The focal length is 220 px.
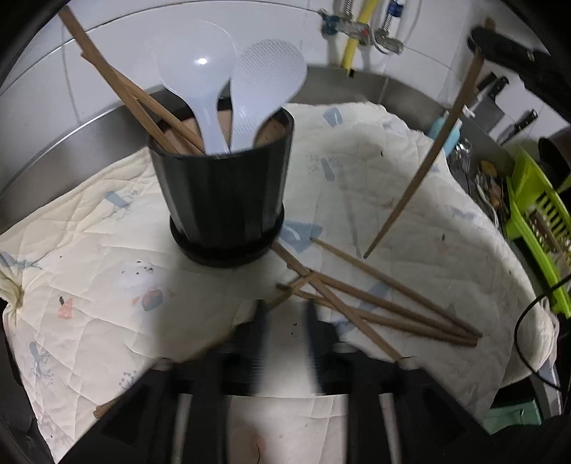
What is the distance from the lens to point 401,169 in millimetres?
314

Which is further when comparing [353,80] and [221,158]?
[353,80]

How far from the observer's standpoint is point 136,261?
175mm

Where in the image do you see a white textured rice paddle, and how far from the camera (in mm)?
(264, 78), 140 mm

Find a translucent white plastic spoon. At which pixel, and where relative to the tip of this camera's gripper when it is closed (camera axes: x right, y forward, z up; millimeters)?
[200,71], offset (-70, -4, 179)

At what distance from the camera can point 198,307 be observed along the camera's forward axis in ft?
0.54

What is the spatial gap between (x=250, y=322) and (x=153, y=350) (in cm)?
10.4

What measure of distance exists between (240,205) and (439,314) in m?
0.22

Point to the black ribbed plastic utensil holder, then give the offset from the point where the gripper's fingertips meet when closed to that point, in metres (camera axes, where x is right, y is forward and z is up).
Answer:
(225, 200), offset (-0.036, -0.002, 0.064)

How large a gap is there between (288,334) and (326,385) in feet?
0.33

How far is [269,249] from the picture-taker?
0.20m

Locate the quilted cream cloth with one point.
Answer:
[107,278]

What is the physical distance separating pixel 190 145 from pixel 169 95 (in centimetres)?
10.8

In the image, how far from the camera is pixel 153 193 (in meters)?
0.22

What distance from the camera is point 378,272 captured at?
0.20m

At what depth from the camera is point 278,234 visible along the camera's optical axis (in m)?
0.21

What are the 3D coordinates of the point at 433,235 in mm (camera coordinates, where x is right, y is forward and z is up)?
(195, 244, 17)

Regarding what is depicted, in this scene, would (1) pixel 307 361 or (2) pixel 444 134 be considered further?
(1) pixel 307 361

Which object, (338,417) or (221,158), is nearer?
(221,158)

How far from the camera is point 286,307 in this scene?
0.575ft

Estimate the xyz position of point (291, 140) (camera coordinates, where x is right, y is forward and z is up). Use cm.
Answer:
(0.4, 13.4, 7.1)
